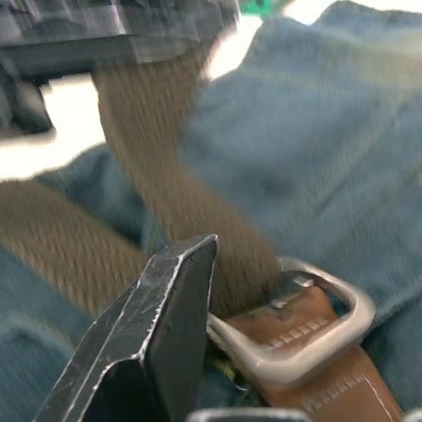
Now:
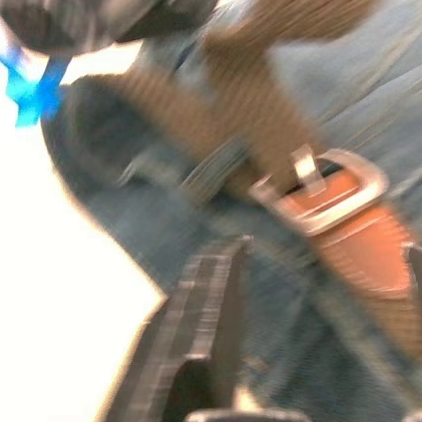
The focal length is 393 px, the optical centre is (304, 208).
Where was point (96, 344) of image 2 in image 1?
out of view
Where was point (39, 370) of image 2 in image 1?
out of view
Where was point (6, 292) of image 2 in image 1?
out of view
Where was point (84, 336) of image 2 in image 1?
out of view
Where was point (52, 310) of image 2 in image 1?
out of view
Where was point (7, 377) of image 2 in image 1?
out of view
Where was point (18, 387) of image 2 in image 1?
out of view
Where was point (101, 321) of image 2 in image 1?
out of view
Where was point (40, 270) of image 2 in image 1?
out of view
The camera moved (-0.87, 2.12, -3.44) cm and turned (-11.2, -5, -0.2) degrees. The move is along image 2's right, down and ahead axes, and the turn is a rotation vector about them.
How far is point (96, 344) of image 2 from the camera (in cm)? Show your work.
In image 1: out of view, so can't triangulate
Depth by eye ≈ 15.8 cm
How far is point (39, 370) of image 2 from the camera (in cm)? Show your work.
In image 1: out of view, so can't triangulate
Depth by eye ≈ 15.3 cm
